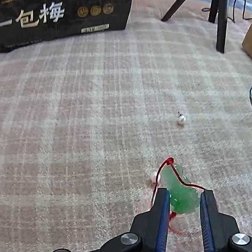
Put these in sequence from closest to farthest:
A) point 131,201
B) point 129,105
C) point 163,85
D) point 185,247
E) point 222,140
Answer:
point 185,247 < point 131,201 < point 222,140 < point 129,105 < point 163,85

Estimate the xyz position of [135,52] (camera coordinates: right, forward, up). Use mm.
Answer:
(11, 312, 105)

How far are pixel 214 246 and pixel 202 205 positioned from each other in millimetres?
33

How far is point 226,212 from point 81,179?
0.410 feet

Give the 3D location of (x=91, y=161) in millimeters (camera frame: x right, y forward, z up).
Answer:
(-31, 195, -30)

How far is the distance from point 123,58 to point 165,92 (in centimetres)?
8.5

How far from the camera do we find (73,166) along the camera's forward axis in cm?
19.1

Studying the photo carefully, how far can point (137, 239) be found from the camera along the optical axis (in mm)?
77

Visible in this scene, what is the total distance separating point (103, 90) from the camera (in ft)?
0.837

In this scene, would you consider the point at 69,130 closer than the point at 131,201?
No

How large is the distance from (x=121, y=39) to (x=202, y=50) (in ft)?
0.429

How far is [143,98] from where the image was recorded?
0.249 meters

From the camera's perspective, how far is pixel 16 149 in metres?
0.198

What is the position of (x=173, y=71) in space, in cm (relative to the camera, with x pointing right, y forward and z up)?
(6.1, 28.7, 7.3)

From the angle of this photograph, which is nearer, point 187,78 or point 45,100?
point 45,100

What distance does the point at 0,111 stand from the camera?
22.9 cm

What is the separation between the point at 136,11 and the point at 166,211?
1.394 ft

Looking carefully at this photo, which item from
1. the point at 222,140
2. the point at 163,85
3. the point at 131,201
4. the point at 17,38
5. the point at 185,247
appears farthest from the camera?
the point at 17,38

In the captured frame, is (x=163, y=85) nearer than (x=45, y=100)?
No

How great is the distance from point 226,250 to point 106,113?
184 mm

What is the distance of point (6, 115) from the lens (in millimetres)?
225

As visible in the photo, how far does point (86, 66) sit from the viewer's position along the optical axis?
0.929 feet

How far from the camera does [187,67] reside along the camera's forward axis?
0.967ft
